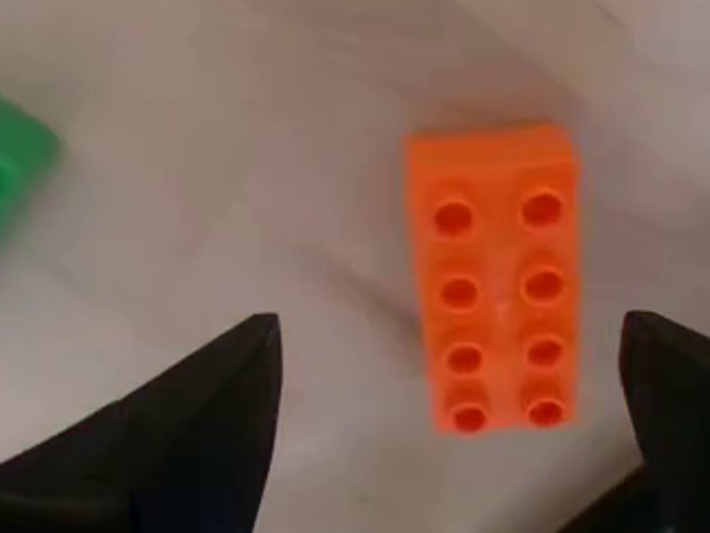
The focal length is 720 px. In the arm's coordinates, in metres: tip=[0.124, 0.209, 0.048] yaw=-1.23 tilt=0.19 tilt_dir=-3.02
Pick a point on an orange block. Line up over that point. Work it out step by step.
Orange block: at (492, 277)
Spot straight below the gripper: (443, 234)
Gap right in the image: about 0.010 m
Gap up in the image: about -0.010 m
Image right, in the arm's axes = (cos(yaw), sin(yaw)) = (cos(-1.23), sin(-1.23)) = (0.334, -0.942)
Image up, in the arm's axes = (-sin(yaw), cos(yaw)) = (0.942, 0.334)
Move = gap right * image right + gap up * image up = 0.010 * (0.334, -0.942) + (-0.010) * (0.942, 0.334) = (-0.006, -0.013) m
Target = tip + move = (0.124, 0.209) + (-0.006, -0.013) = (0.118, 0.196) m
Distance to move = sqrt((-0.006)^2 + (-0.013)^2) = 0.014 m
Lined up before moving (within 0.02 m)? 0.014 < 0.02, so yes
